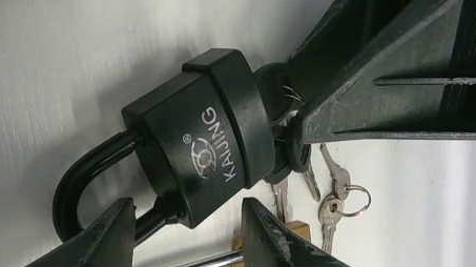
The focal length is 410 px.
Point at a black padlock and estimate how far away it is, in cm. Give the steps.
Location: (200, 134)
Edge pixels: (125, 109), (203, 219)
Size in the image = √((203 − 125)² + (219 − 109)²) = 135 px
Physical size ≈ 4.9 cm
Distance from the camera = focal length × physical size / size in the image = 410 × 4.9 / 135 = 14.9 cm
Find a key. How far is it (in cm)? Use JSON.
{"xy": [332, 205], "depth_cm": 25.2}
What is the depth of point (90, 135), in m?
0.15
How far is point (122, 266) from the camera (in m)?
0.12
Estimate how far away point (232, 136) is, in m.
0.15
